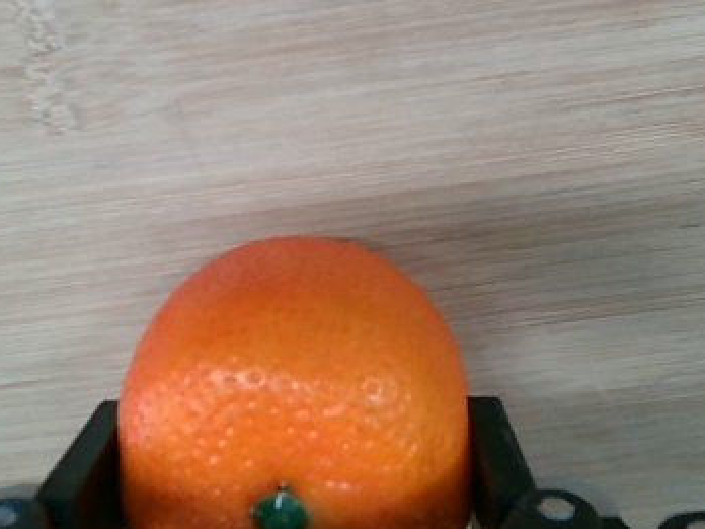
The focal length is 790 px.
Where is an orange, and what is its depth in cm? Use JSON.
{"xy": [294, 406], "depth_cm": 12.0}
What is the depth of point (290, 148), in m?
0.173
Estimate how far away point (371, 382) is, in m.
0.124
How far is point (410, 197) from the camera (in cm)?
17.4
